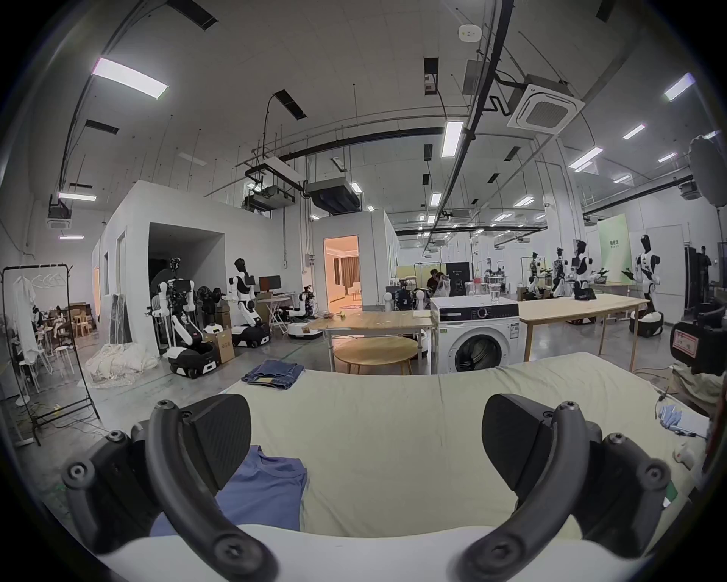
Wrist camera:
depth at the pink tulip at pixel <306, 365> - Can't see any pink tulip
the spot at pixel <345, 190> compared to the spot at pixel <286, 338>, nearer - The spot at pixel <286, 338>
